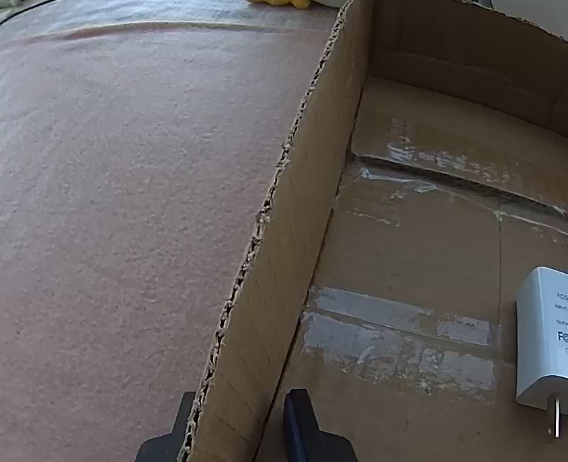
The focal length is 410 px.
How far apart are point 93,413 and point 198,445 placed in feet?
0.265

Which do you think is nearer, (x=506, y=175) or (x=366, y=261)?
(x=366, y=261)

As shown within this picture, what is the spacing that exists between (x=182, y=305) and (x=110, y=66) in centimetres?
20.4

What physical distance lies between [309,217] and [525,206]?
11.9cm

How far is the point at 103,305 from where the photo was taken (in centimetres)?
15.2

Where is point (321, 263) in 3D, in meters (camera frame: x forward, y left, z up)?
(0.160, -0.015, -0.013)

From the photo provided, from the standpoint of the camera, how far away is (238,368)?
9.0cm

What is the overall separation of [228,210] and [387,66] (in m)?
0.138

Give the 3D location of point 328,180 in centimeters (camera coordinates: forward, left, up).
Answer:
(16.1, -1.7, 2.0)

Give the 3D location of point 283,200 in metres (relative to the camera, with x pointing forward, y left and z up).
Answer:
(0.109, 0.000, 0.008)

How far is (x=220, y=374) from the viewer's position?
0.260 feet

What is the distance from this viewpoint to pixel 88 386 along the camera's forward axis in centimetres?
13.2

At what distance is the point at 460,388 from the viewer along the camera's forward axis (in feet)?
0.423

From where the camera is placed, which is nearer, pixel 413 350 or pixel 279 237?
pixel 279 237

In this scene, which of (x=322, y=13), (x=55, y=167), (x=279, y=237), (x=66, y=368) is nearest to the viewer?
(x=279, y=237)

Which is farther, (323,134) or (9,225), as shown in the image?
(9,225)

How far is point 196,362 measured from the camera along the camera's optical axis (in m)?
0.139

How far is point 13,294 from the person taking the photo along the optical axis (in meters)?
0.155

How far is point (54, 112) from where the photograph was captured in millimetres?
235

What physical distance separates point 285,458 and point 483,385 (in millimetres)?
75

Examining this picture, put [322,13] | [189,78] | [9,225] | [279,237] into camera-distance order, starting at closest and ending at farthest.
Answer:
[279,237]
[9,225]
[189,78]
[322,13]

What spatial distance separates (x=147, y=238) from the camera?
17.2cm

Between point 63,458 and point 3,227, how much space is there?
0.407 feet
